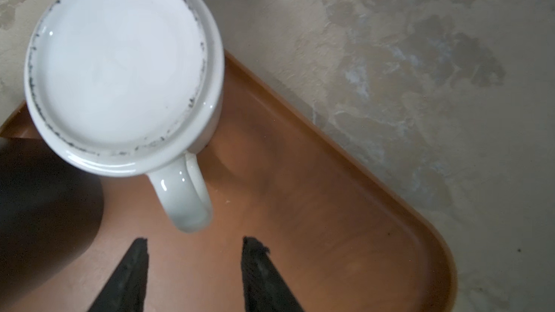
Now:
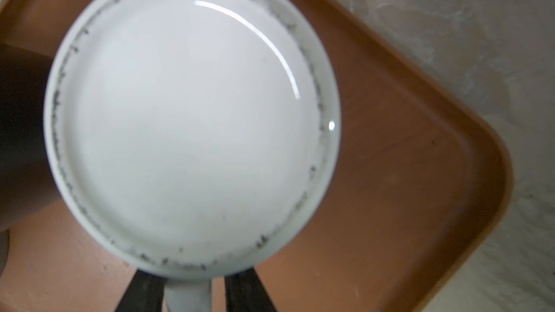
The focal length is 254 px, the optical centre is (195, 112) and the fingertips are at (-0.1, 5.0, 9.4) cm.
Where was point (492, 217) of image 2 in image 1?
[442, 311]
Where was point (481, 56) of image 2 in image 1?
[424, 159]
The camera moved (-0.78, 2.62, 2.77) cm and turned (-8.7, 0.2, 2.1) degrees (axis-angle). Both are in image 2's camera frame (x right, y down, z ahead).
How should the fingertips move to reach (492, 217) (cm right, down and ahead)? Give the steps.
Same point in image 1: (442, 311)
Lens distortion: small
Corrected for the turn = (442, 311) rotated by (8.7, -0.2, -2.1) degrees = (423, 247)
Disparity in x = 423 - 492 = -69 px
Pixels from centre = 423 - 195 = 228 px
Depth = (focal length * move right - pixels from centre * move ahead) / disparity = (254 * (-0.78) - 228 * 2.77) / (-69) = (-198.12 - 631.56) / (-69) = -829.68 / (-69) = 12.0 cm
Right of the camera ≈ 14.1 cm
Down from the camera ≈ 4.7 cm
From the fingertips = (right, down, depth) - fingertips = (14.1, 4.7, 12.0) - (-0.1, 5.0, 9.4) = (14.2, -0.3, 2.6) cm
If I closed now, would that point be between the fingertips? no
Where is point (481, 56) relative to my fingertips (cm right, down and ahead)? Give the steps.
Same point in image 1: (424, 159)
Lens distortion: small
Corrected for the turn = (424, 159) rotated by (8.7, -0.2, -2.1) degrees = (420, 112)
Disparity in x = 420 - 481 = -61 px
Pixels from centre = 420 - 195 = 225 px
Depth = (focal length * move right - pixels from centre * move ahead) / disparity = (254 * (-0.78) - 225 * 2.77) / (-61) = (-198.12 - 623.25) / (-61) = -821.37 / (-61) = 13.5 cm
Right of the camera ≈ 15.3 cm
Down from the camera ≈ -2.8 cm
From the fingertips = (right, down, depth) - fingertips = (15.3, -2.8, 13.5) - (-0.1, 5.0, 9.4) = (15.4, -7.8, 4.1) cm
If I closed now, would that point be between the fingertips? no
